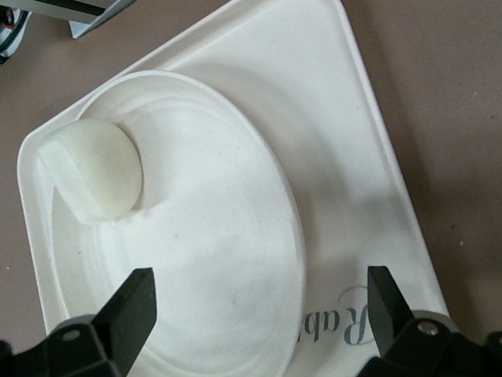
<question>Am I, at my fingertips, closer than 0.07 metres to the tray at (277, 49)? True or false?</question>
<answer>false</answer>
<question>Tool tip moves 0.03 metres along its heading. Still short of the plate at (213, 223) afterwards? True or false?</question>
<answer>true</answer>
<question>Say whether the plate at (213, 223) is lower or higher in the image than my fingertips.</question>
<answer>higher</answer>
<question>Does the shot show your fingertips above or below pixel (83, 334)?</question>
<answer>above</answer>
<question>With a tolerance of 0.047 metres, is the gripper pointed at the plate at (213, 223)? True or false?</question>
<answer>true</answer>
